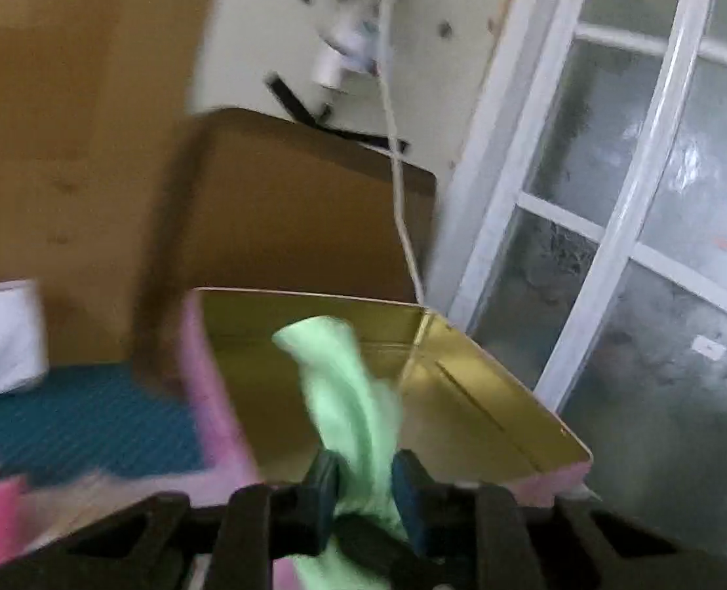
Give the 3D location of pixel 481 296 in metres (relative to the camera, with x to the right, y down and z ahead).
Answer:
(0.174, 0.001, 0.706)

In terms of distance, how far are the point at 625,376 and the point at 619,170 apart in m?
0.255

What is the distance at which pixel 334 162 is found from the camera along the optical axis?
0.519 metres

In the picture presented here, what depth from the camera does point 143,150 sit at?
40.7 cm

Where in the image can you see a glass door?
[689,226]

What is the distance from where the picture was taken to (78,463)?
0.960 ft

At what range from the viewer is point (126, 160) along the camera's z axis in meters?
0.401

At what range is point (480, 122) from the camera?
0.643 meters

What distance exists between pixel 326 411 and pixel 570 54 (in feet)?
2.124

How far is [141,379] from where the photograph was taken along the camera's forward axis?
422 millimetres

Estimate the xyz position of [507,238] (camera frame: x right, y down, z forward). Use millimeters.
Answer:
(205, -84, 676)

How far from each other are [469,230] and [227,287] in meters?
0.361

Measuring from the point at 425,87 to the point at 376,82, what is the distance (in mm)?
82

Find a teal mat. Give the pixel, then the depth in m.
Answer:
(54, 423), 0.321 m

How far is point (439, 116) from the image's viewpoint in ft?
2.036

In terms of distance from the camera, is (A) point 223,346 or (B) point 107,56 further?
(A) point 223,346

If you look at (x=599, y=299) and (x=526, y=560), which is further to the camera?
(x=599, y=299)

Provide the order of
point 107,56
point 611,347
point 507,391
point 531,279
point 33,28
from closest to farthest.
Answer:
point 33,28, point 107,56, point 507,391, point 611,347, point 531,279

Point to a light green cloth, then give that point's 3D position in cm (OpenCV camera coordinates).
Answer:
[355,397], at (-0.3, 3.3, 15.4)

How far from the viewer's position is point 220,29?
1.323ft

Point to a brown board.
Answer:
[296, 213]
